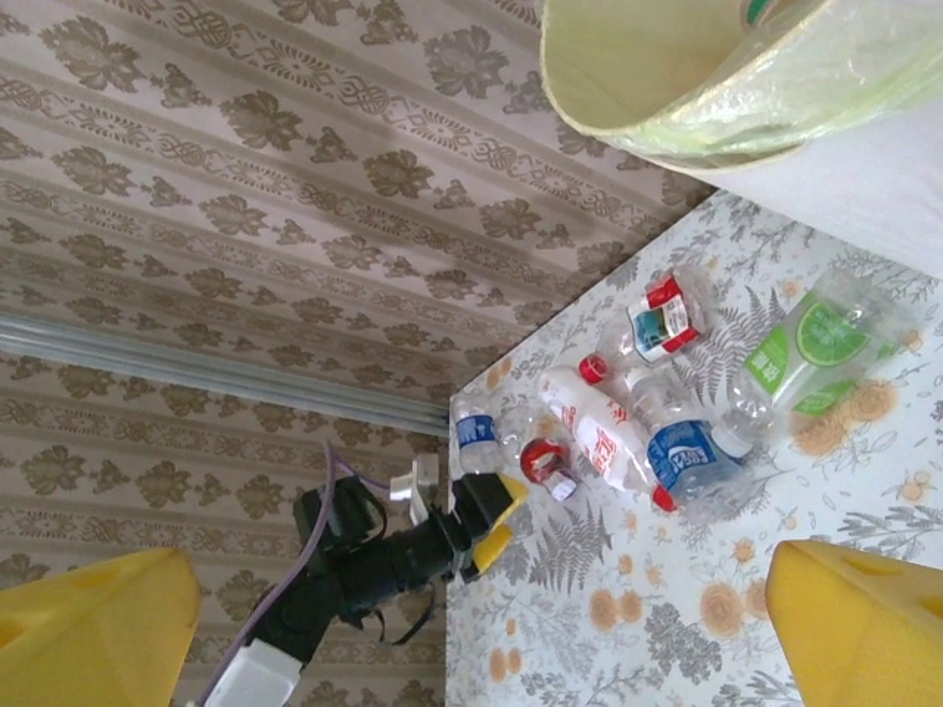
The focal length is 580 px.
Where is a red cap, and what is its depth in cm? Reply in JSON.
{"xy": [594, 368], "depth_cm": 64.3}
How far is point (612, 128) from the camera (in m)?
0.271
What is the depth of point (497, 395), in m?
0.896
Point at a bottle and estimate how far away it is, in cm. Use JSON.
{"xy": [479, 449], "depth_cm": 82.2}
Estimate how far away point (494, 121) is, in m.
0.531
